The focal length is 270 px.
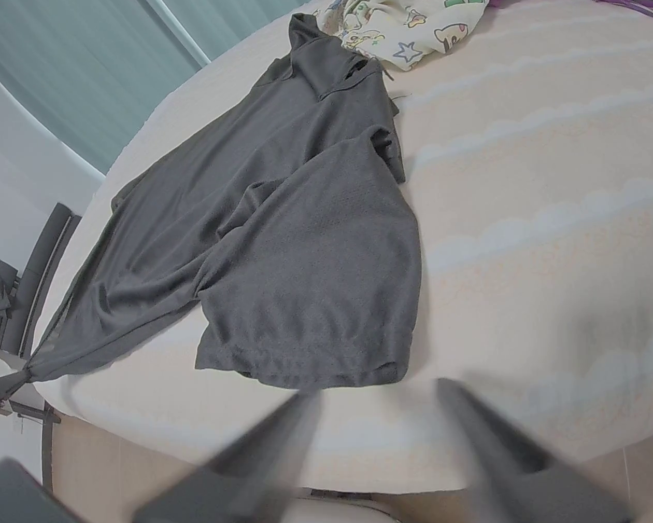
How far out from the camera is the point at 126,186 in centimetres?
51.8

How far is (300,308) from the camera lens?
0.510 feet

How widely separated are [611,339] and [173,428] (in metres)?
0.278

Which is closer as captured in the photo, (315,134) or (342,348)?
(342,348)

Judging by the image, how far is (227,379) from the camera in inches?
6.54

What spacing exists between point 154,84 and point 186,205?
1.881 m

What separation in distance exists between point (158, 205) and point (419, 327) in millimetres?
399

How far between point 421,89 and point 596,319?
22.1 centimetres

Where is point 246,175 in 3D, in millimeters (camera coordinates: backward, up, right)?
(-237, 77, -74)

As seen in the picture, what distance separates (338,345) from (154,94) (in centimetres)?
218.0

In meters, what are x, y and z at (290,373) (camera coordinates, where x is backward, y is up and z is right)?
(-0.141, -0.060, -0.020)

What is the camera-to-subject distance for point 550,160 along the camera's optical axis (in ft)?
0.381

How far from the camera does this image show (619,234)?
8.3cm

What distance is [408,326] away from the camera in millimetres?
121

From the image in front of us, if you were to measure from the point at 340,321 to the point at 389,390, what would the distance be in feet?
0.140

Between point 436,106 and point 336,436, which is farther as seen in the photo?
point 436,106

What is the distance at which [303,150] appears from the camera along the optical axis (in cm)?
21.4

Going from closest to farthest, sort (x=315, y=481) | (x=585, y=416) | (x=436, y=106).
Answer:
(x=585, y=416) < (x=315, y=481) < (x=436, y=106)

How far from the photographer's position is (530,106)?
13.7 cm

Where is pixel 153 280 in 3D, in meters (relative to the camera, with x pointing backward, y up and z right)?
(-0.262, -0.021, -0.182)

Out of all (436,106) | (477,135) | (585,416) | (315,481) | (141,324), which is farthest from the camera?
(141,324)

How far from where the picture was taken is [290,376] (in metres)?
0.141

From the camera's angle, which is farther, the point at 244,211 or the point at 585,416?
the point at 244,211
